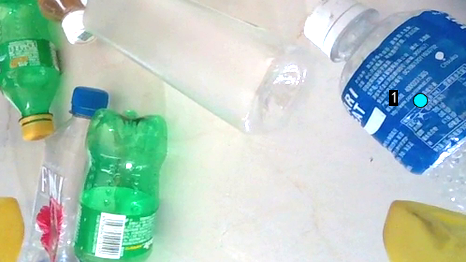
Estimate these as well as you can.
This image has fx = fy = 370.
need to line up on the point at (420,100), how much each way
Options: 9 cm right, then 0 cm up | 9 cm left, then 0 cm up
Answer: 9 cm right, then 0 cm up
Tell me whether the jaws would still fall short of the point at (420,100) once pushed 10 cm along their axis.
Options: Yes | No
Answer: No
